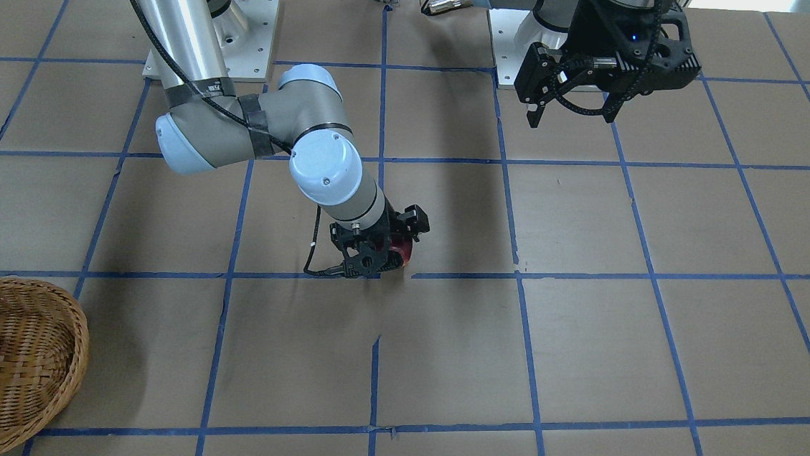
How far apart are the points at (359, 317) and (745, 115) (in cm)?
92.3
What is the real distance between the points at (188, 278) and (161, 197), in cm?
17.4
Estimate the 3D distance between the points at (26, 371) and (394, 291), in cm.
55.4
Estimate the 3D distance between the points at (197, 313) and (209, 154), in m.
0.335
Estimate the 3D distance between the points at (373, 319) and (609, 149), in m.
0.577
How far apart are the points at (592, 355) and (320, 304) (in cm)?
45.0
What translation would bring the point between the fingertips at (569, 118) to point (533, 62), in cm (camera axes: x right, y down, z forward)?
-6.1, -4.2, -8.4
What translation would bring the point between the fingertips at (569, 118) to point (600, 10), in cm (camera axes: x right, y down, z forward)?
-1.7, -7.0, -14.7
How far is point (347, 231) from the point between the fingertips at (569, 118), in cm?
31.7
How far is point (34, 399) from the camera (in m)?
0.718
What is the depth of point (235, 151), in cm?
60.4
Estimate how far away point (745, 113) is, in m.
1.084
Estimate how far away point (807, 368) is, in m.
0.808
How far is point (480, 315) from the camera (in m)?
0.828
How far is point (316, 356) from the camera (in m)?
0.781
